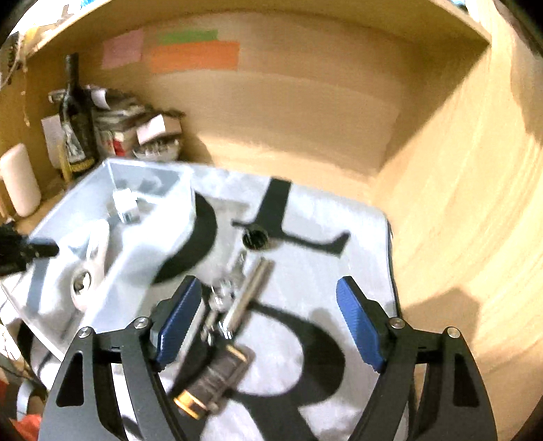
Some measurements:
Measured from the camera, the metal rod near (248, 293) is twenty-one centimetres away.
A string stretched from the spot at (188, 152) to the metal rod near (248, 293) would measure thirty-seven centimetres.
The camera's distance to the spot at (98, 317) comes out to eleven centimetres.
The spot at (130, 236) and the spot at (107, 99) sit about thirty centimetres from each other.
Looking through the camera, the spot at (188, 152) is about forty-five centimetres away.
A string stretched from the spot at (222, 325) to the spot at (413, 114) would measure forty centimetres.
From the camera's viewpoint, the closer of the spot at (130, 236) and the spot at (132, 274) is the spot at (132, 274).
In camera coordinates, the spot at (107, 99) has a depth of twenty-eight centimetres.
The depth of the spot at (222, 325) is eighteen centimetres.
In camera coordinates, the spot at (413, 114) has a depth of twenty-six centimetres.
